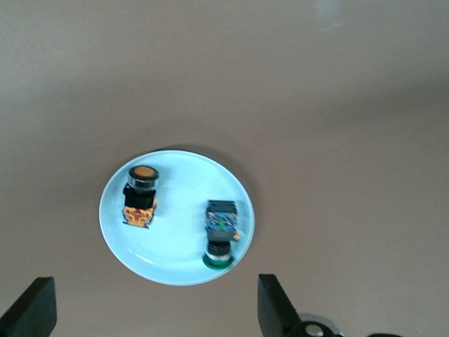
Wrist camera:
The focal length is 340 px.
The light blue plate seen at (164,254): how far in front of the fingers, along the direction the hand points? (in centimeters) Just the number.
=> 27.3
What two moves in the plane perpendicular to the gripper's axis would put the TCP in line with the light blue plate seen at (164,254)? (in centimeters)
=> left by 1.0 and down by 9.4
